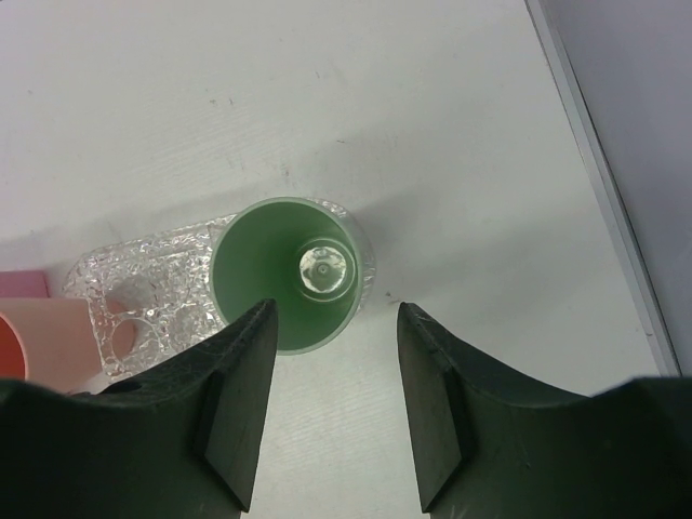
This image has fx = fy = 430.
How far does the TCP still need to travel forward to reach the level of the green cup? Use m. 0.152 m
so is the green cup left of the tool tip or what Yes
